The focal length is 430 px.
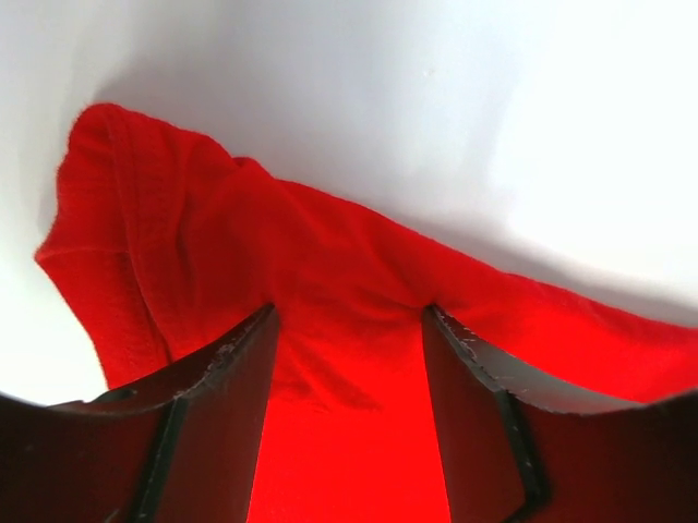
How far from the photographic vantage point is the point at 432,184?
0.455ft

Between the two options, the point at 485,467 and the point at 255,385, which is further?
the point at 255,385

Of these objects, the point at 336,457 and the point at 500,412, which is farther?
the point at 336,457

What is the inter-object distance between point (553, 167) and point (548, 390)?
0.086 metres

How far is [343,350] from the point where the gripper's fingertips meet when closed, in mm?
14

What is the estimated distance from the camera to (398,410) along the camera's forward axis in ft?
0.550

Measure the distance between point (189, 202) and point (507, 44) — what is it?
0.329 feet

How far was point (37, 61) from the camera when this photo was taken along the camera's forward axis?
0.117m

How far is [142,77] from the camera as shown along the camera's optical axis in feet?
0.396

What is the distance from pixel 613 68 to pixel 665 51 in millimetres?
16

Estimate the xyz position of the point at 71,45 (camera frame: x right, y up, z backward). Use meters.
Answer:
(-0.075, 0.057, -0.116)

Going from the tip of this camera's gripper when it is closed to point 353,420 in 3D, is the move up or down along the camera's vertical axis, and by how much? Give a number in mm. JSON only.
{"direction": "down", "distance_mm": 46}

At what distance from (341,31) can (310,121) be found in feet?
0.084

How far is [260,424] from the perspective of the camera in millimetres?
124

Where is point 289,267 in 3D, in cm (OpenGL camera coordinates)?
(-1.9, -0.3, -13.1)

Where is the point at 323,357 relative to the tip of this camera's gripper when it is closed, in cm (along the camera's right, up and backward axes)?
(-0.9, -1.7, -0.4)

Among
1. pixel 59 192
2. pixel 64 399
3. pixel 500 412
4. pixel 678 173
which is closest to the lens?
pixel 500 412

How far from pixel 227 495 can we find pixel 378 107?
0.352 feet

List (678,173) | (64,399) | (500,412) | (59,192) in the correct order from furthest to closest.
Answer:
(64,399)
(678,173)
(59,192)
(500,412)

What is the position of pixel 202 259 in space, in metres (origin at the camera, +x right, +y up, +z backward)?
(-0.044, 0.000, -0.128)

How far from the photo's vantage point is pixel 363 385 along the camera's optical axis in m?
0.160

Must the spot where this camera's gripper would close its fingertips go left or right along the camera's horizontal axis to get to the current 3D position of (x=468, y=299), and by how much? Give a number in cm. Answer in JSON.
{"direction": "right", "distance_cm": 3.9}

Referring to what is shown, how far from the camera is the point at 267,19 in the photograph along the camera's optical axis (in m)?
0.116

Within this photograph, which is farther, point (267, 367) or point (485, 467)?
point (267, 367)

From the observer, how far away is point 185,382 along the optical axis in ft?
0.275

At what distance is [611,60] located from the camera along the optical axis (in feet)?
0.418

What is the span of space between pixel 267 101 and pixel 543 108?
0.082 meters
